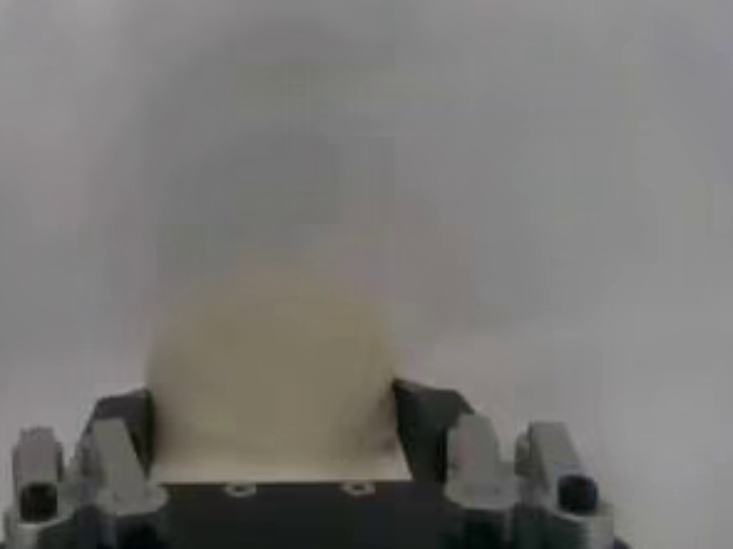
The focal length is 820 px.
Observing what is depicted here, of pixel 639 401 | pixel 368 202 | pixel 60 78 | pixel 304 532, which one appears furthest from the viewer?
pixel 639 401

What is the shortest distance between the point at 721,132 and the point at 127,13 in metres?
0.186

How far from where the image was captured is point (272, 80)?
236 millimetres

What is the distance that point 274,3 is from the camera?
230 millimetres

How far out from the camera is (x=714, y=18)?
0.261m

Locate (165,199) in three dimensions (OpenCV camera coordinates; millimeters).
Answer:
(-59, -22, 235)

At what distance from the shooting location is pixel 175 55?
224mm

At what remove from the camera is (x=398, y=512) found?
6.46 inches

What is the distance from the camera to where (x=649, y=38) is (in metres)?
0.263

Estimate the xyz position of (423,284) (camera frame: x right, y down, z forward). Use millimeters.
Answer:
(17, 3, 261)

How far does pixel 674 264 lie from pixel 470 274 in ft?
0.217

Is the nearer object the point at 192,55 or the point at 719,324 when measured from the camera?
the point at 192,55

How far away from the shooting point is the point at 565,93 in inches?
10.35

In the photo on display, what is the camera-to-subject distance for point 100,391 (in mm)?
240

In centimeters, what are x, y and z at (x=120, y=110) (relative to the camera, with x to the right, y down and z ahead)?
(-7.0, -4.6, 22.3)

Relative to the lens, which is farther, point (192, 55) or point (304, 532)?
point (192, 55)

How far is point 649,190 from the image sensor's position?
0.892 feet

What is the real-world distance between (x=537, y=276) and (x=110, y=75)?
14.5 cm

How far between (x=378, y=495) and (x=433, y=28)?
0.472 ft

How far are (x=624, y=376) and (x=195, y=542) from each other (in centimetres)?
17.2

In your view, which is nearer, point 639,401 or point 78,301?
point 78,301

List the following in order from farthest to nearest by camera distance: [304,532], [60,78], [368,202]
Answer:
[368,202] → [60,78] → [304,532]
